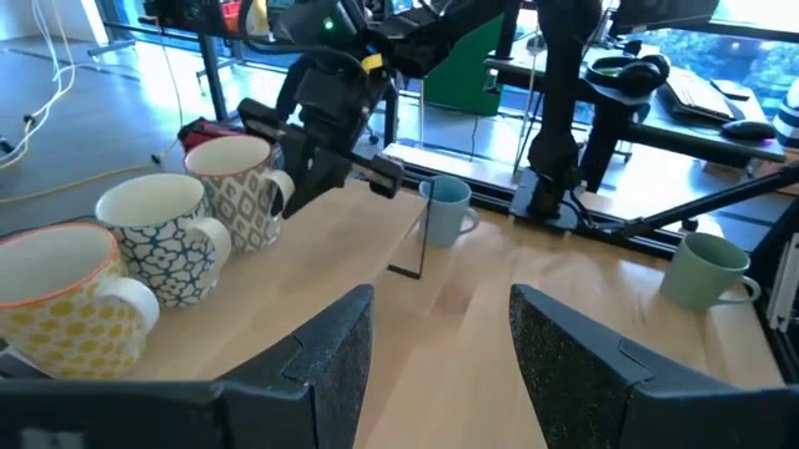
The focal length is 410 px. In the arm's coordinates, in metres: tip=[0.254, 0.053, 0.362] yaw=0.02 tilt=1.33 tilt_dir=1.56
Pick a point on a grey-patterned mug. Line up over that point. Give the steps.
Grey-patterned mug: pixel (229, 162)
Going straight down, the gripper lands: below the image
Offset right in the image ≈ -0.178 m
Offset up in the image ≈ 0.300 m
Image right, in the arm's axes = (cos(yaw), sin(yaw)) = (cos(0.02), sin(0.02)) = (1.000, 0.020)
Image up, in the arm's axes = (-sin(yaw), cos(yaw)) = (-0.020, 1.000)
Move = offset right * image right + offset up * image up = -0.178 * (1.000, 0.020) + 0.300 * (-0.020, 1.000) = (-0.184, 0.296) m
Target = tip + move = (0.254, 0.053) + (-0.184, 0.296) = (0.070, 0.349) m
Distance to move = sqrt((-0.184)^2 + 0.296^2) = 0.349 m
Lined up before moving (within 0.02 m)? 0.349 >= 0.02, so no
